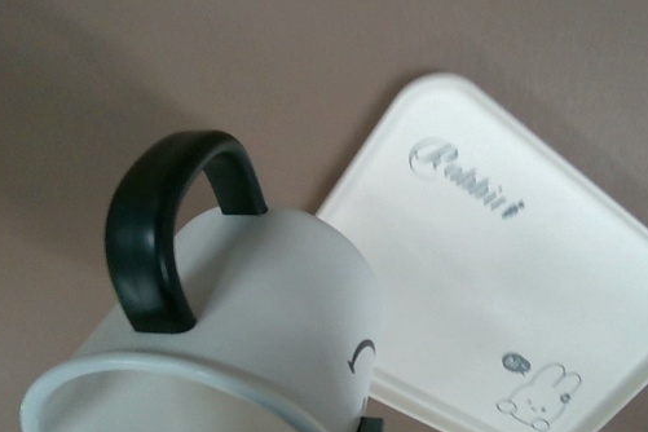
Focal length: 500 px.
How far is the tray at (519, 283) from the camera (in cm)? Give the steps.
Physical size ≈ 22.5 cm
Opposite edges: (392, 406), (581, 176)
Size in pixels = sqrt((581 - 392)^2 + (406 - 176)^2) = 298 px
Distance = focal length * physical size / size in pixels = 500 * 22.5 / 298 = 37.8 cm
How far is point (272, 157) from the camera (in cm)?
31.4
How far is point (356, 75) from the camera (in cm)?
29.9
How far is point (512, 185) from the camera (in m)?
0.34
